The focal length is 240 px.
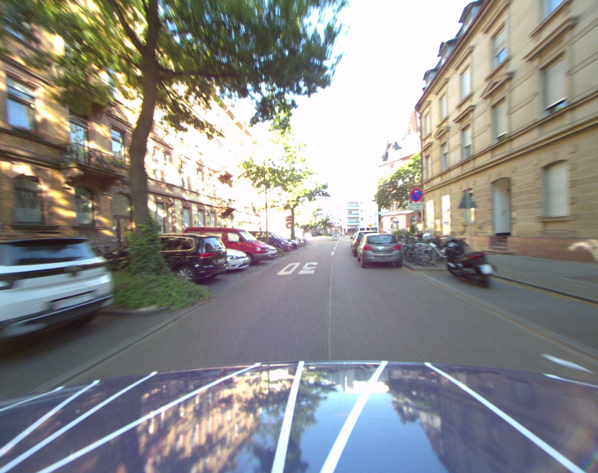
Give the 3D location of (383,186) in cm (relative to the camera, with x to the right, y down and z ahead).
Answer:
(1346, -786, 3907)

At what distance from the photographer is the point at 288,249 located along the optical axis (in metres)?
20.4

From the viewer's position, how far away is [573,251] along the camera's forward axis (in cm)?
831

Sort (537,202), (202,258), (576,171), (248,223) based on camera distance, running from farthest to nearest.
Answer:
(248,223), (537,202), (576,171), (202,258)

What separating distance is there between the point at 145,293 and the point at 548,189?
1426 cm

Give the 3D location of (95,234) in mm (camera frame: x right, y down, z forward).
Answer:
(-10094, -100, 12311)

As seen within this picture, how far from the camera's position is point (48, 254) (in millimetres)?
3522

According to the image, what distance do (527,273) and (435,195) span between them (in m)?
12.9

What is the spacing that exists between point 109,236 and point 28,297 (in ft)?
39.1

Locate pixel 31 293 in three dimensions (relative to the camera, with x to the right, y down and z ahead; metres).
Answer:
(-3.38, 0.72, 3.14)

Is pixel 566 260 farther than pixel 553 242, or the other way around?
pixel 553 242

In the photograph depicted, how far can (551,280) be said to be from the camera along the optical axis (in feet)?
21.5

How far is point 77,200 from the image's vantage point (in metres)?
11.7

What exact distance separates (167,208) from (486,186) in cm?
2047

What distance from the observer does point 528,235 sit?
1035cm

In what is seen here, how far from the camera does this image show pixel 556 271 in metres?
7.67

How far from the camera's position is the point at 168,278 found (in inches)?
264

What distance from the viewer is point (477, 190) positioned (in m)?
13.9

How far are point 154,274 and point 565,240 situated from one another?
13.5 metres

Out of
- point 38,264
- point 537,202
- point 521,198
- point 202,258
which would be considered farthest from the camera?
point 521,198

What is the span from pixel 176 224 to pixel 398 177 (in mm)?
31145

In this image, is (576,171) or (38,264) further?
(576,171)

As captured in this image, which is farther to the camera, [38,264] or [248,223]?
[248,223]
